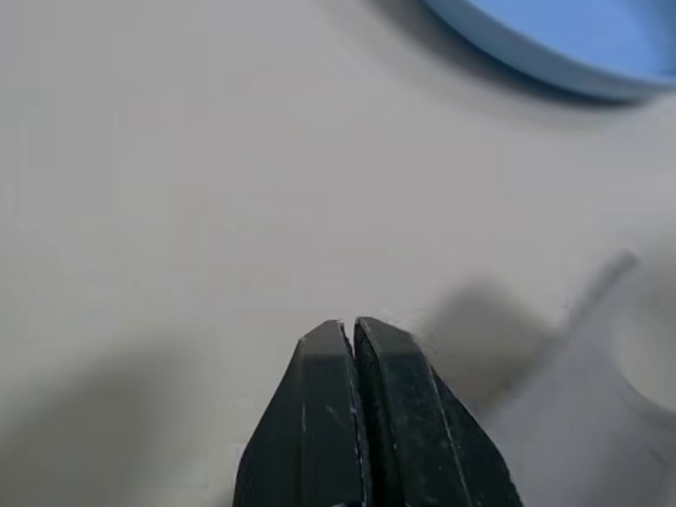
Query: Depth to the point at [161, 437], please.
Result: Around 13.0 cm.
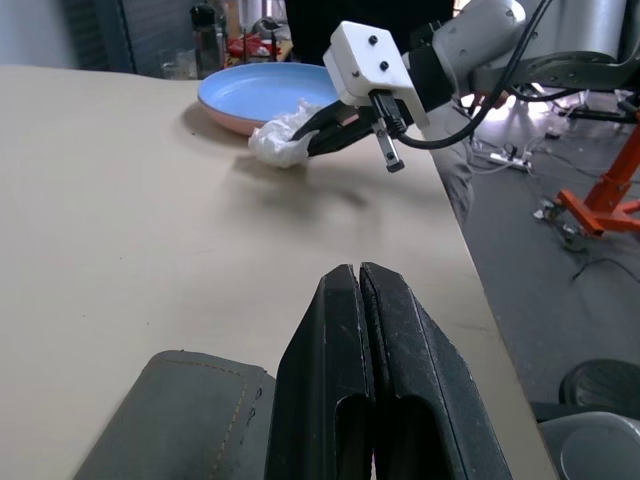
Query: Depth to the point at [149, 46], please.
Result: Around 98.9 cm.
